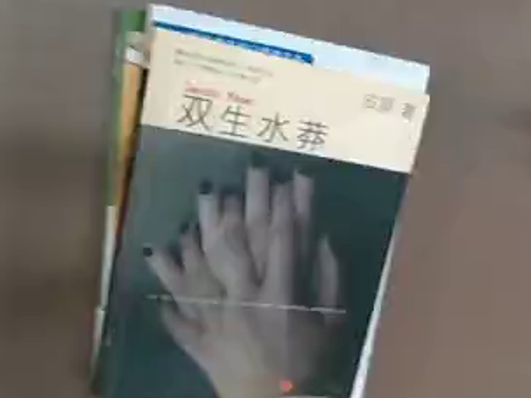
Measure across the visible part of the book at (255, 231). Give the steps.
True size: about 16.0 cm
Edges: (126, 212), (389, 251)
Apparent size = sqrt((389 - 126)^2 + (251 - 212)^2) = 266 px
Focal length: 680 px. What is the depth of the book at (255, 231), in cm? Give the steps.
Depth = focal length * true size / apparent size = 680 * 16.0 / 266 = 40.9 cm
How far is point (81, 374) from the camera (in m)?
0.428
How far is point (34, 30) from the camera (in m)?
0.367
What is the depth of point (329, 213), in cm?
40.5
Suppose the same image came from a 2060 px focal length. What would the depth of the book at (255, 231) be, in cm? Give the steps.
Depth = focal length * true size / apparent size = 2060 * 16.0 / 266 = 123.9 cm
